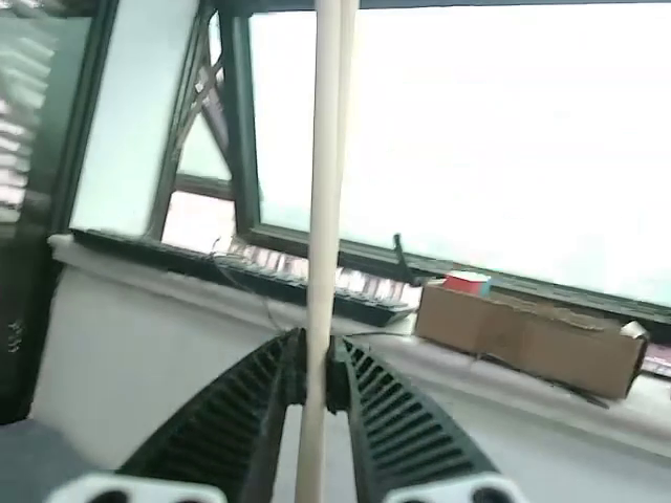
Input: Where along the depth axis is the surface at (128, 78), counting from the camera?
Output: About 675 millimetres
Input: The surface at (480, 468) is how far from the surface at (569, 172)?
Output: About 701 millimetres
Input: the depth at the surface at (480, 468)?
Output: About 81 millimetres
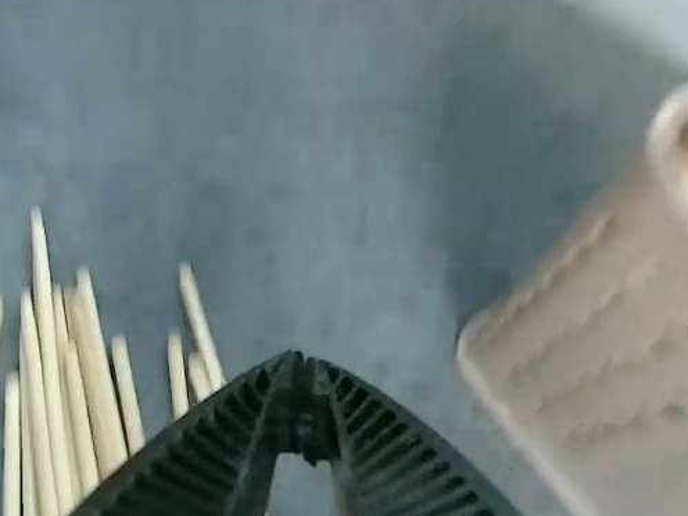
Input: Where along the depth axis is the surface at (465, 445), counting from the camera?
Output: About 254 millimetres
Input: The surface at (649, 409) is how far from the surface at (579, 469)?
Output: About 64 millimetres
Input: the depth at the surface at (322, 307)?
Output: About 272 millimetres
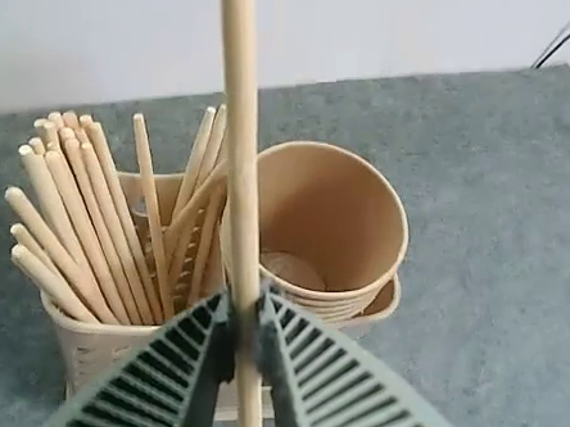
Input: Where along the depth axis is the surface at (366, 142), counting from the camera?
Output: About 531 millimetres
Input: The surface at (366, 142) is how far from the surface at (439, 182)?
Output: About 75 millimetres
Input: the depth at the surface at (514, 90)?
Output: About 630 millimetres
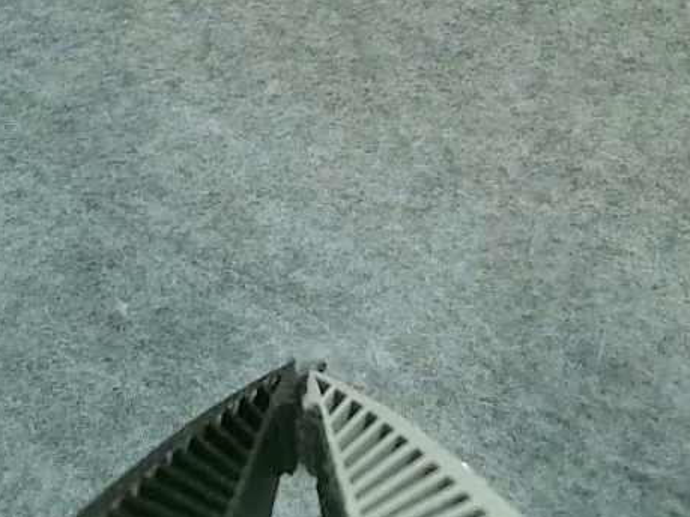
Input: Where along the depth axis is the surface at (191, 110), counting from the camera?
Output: About 268 millimetres
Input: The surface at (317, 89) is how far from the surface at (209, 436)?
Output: About 196 millimetres
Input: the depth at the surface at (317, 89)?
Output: About 278 millimetres
